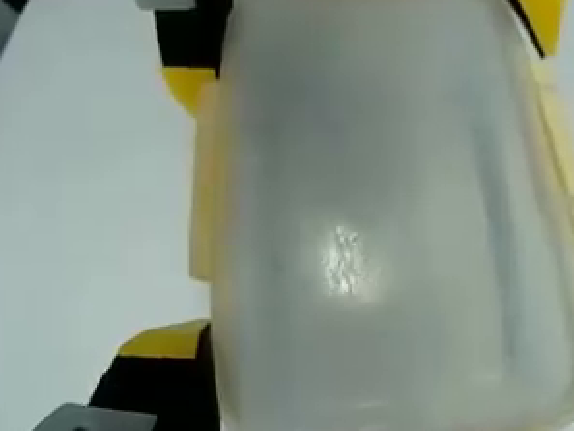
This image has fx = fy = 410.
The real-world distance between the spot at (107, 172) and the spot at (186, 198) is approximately 2.1 inches.
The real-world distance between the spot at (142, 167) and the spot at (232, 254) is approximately 4.5 inches.
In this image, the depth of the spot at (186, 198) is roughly 7.9 inches.
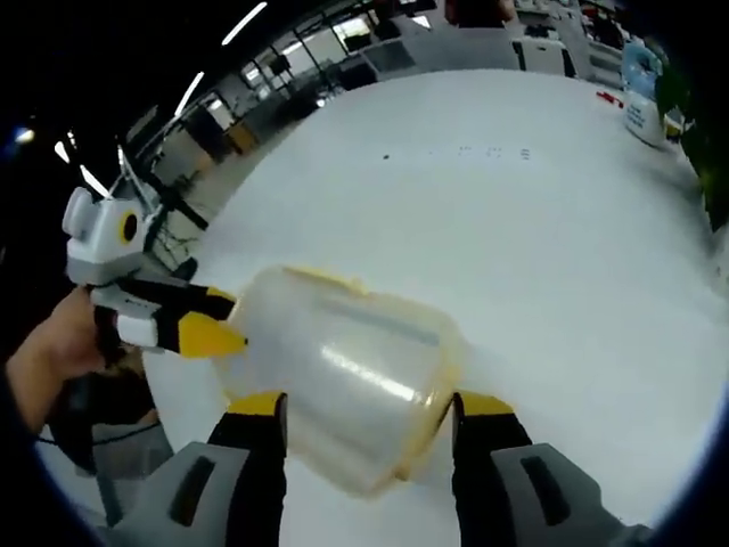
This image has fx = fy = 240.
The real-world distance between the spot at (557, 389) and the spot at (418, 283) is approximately 5.9 inches.
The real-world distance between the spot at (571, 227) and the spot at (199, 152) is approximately 247.8 inches.
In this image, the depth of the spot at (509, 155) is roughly 9.8 inches.
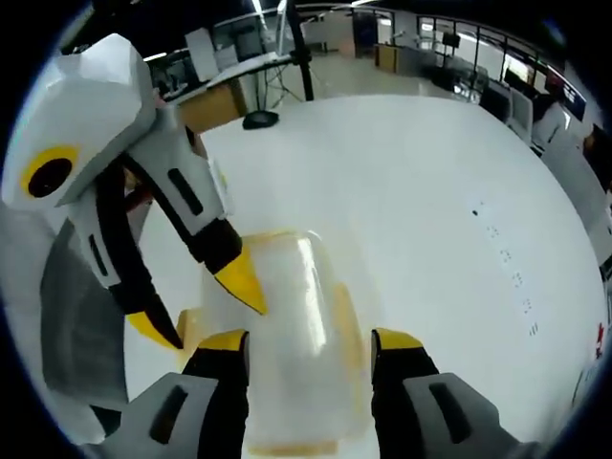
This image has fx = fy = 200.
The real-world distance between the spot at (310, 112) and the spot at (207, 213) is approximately 19.2 inches.
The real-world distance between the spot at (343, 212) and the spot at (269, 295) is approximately 5.6 inches.
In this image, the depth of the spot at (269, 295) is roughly 8.5 inches.
